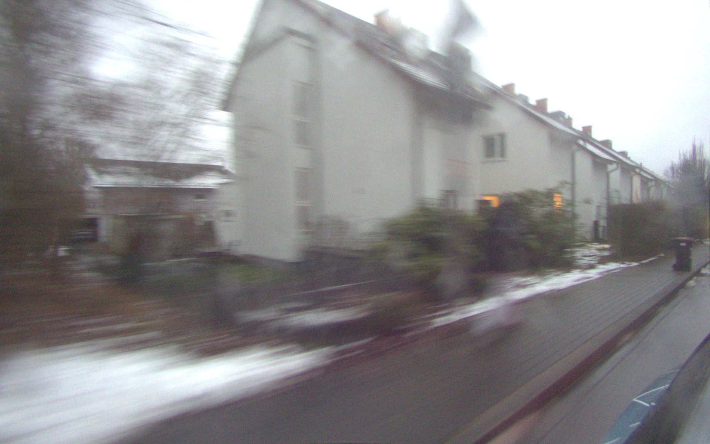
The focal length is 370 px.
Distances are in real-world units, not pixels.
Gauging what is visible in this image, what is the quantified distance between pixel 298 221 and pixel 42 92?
25.0ft

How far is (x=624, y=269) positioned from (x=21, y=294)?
13.6 m

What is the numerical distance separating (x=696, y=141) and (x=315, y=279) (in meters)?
48.3

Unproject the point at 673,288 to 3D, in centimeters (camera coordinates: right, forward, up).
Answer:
(661, 750, -139)

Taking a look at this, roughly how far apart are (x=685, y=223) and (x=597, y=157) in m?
5.20

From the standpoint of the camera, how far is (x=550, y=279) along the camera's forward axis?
7806 millimetres

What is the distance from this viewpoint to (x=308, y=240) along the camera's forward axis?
33.1 ft

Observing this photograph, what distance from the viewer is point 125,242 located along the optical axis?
11348 mm

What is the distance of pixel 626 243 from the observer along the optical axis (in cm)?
1237

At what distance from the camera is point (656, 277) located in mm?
8795

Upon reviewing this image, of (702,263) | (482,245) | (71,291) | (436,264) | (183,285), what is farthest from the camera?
(702,263)

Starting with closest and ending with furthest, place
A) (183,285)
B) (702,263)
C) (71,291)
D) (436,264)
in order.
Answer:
(436,264), (71,291), (183,285), (702,263)

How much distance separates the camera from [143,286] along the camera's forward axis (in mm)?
10569

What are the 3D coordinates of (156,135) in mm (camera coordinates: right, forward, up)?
(-5738, 10855, 2333)

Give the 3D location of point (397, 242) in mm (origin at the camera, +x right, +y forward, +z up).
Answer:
(797, 6227, -410)

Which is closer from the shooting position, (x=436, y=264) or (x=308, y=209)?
(x=436, y=264)

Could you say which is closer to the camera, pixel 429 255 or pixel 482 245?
pixel 482 245

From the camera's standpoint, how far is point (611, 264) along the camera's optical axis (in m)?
10.3

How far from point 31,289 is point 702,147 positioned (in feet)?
178

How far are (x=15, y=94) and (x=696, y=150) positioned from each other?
2118 inches

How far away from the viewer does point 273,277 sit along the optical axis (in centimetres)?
1084

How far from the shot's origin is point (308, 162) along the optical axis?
12.4 m
